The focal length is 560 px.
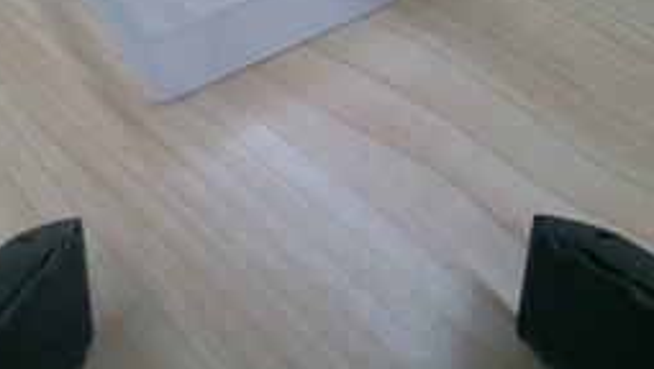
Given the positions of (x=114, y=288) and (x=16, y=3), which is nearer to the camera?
(x=114, y=288)

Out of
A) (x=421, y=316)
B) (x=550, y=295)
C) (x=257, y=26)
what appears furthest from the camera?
(x=257, y=26)

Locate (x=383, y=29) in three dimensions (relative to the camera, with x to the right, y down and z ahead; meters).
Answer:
(0.013, -0.038, 0.143)

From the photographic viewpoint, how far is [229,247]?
10.7cm

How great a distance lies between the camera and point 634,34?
15.0 centimetres

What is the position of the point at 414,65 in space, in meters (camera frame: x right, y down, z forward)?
(0.020, -0.028, 0.137)

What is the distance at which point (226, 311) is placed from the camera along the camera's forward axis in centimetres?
10.0

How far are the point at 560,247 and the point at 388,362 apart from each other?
0.117 ft

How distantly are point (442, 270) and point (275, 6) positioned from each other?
0.07 m

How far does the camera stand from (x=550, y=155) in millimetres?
127

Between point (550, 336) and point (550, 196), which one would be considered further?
point (550, 196)

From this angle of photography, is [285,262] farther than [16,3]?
No

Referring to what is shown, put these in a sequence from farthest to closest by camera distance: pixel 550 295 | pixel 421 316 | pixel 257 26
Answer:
pixel 257 26, pixel 421 316, pixel 550 295

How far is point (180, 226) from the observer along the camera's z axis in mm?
108

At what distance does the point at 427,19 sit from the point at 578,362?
94 millimetres

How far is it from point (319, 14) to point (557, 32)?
0.06m

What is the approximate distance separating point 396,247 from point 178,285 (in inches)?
1.68

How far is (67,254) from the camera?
7.4 centimetres

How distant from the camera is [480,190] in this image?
0.12 m

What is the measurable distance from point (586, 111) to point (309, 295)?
0.08 meters

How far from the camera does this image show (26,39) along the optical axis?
0.13 meters

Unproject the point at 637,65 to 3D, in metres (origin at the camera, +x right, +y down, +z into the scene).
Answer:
(0.073, -0.028, 0.144)

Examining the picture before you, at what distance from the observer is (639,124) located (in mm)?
134
